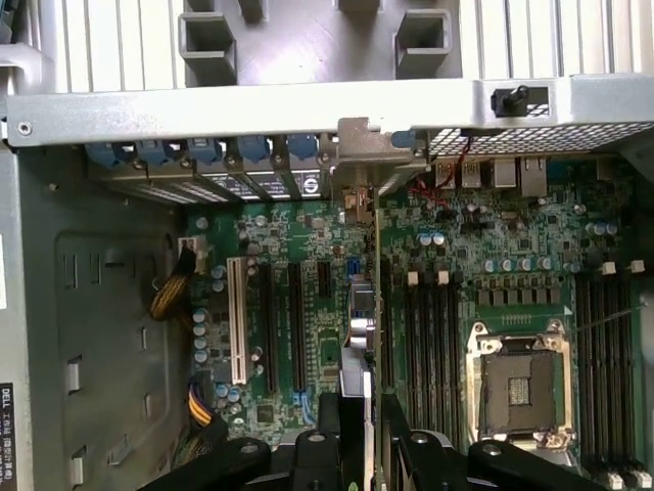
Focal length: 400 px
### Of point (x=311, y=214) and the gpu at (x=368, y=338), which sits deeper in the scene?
Point (x=311, y=214)

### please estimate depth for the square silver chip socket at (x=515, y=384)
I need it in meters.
0.286 meters

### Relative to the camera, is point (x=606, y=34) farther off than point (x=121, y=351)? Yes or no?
Yes

